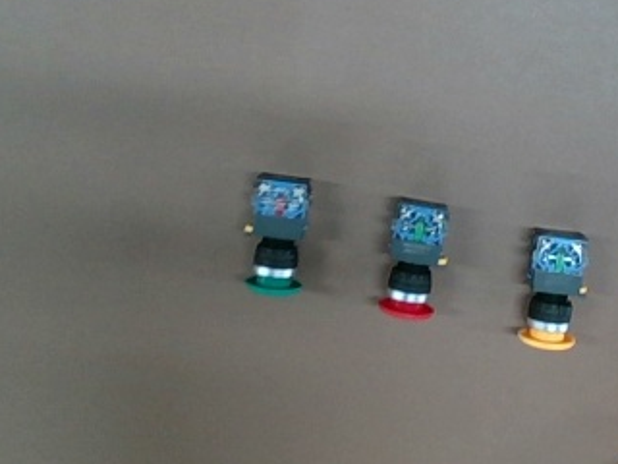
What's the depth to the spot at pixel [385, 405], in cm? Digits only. 54.3
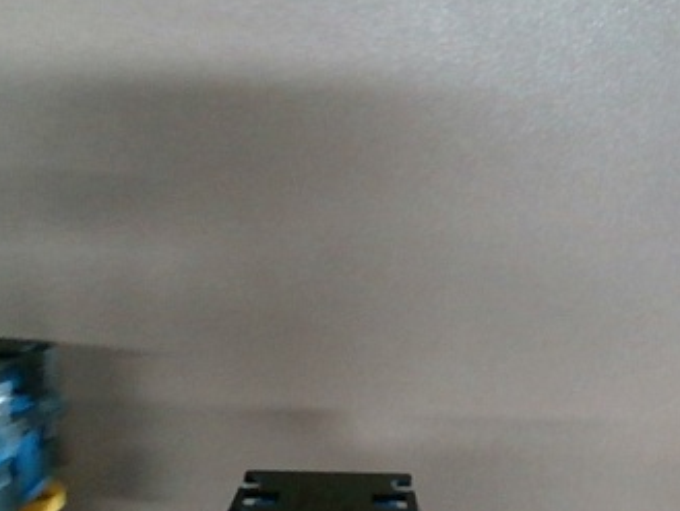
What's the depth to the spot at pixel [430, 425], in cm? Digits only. 19.4
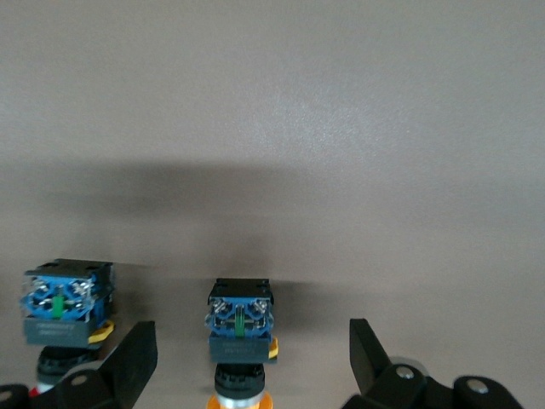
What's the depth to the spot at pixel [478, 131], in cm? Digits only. 19.6
